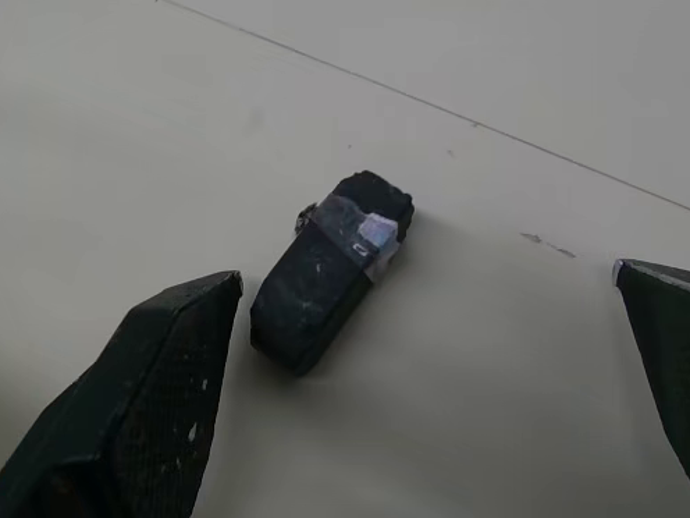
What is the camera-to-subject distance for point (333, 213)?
99 millimetres

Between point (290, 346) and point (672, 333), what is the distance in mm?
60

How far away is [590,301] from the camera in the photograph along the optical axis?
0.103 metres

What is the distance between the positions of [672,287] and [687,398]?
16 mm

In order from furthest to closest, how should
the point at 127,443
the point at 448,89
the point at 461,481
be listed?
the point at 448,89
the point at 461,481
the point at 127,443

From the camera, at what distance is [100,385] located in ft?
0.215

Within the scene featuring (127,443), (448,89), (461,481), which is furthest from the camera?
(448,89)

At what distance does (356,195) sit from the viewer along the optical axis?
3.97 inches

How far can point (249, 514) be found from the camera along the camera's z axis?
92 millimetres

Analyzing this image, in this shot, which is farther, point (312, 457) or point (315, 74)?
point (315, 74)

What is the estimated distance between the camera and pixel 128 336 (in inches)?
2.83

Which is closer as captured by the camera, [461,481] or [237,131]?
[461,481]

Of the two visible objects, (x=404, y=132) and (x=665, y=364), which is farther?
(x=404, y=132)

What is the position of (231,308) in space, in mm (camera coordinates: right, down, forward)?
(-18, 8, 90)

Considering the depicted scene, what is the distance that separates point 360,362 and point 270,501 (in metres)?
0.027

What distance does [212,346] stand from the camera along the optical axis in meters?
0.088

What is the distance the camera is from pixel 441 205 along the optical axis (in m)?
0.115

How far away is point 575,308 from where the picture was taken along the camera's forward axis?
0.103 metres

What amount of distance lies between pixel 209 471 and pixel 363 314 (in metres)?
0.038

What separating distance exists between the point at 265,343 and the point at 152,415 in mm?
28

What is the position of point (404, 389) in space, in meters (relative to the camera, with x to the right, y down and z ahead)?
(0.011, 0.023, 0.099)

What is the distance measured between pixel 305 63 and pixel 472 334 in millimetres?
79

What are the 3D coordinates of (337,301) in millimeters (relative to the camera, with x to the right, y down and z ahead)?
(-1, 7, 94)
